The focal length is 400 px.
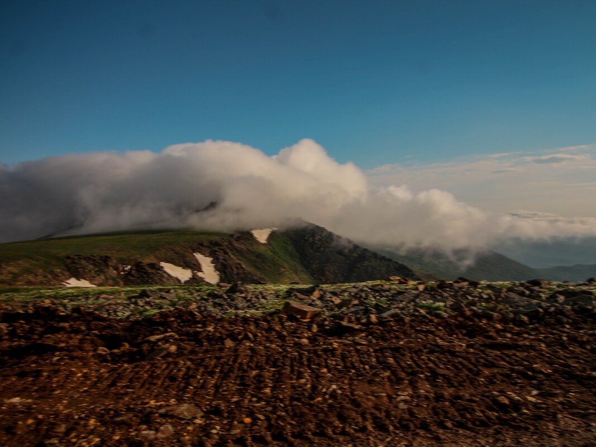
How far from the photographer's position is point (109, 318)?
16.8m

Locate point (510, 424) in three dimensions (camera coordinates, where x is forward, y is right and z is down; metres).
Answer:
(8.31, 4.49, 4.27)

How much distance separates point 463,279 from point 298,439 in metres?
20.0

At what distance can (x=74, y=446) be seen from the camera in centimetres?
768

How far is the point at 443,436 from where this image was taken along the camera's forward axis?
26.2 feet

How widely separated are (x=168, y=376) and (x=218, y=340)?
112 inches

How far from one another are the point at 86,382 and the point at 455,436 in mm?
9035

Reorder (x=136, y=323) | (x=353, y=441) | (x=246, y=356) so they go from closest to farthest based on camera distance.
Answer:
(x=353, y=441) < (x=246, y=356) < (x=136, y=323)

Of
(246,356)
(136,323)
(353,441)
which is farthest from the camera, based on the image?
(136,323)

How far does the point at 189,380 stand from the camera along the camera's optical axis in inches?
418

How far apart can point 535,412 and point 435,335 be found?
5.26 meters

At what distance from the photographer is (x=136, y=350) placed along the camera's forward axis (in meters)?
12.6

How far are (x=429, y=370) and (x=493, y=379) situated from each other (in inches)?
64.0

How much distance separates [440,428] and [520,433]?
1.57 m

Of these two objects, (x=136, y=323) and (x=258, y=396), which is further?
(x=136, y=323)

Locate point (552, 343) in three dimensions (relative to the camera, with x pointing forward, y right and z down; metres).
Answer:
(12.78, 8.31, 3.95)

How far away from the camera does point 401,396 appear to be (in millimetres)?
9609

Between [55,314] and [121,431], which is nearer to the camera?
[121,431]

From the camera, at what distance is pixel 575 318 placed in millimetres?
15505

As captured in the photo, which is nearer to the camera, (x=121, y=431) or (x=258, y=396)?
(x=121, y=431)

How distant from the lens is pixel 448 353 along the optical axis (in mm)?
12179

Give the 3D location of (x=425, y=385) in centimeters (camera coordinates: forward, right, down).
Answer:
(1016, 329, 419)

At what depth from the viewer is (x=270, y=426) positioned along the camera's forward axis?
8.45m
